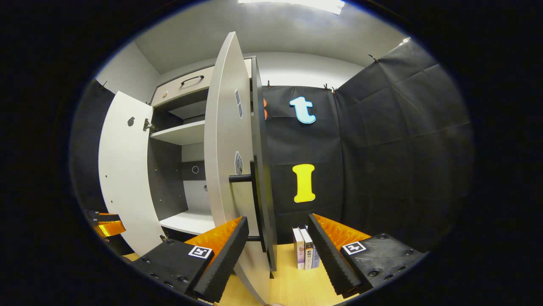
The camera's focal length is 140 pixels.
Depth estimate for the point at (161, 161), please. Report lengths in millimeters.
489 millimeters
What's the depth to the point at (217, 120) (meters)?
0.12 meters
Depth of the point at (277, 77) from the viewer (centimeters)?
105 centimeters
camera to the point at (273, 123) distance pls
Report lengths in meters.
0.95 meters
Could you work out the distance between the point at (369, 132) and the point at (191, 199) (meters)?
1.18 meters
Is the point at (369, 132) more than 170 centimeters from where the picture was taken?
Nope
